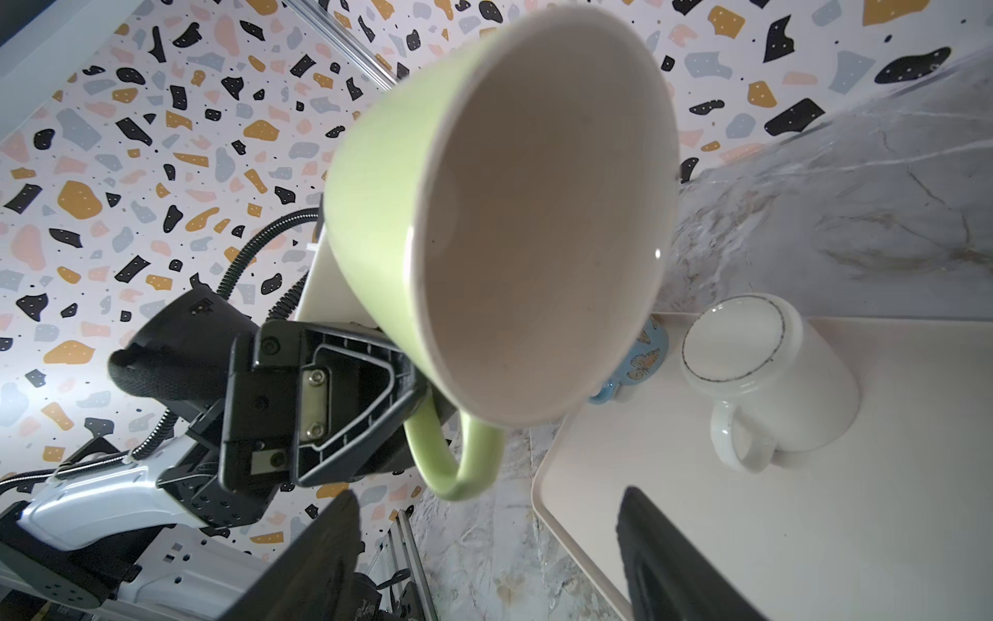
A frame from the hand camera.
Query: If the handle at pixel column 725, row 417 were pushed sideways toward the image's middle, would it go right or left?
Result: left
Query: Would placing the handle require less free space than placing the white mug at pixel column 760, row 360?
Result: yes
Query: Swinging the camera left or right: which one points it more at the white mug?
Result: right
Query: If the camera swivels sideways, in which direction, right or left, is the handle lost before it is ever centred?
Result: left
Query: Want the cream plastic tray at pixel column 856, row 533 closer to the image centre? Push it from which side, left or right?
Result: right
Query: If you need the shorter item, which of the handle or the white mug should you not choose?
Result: the white mug
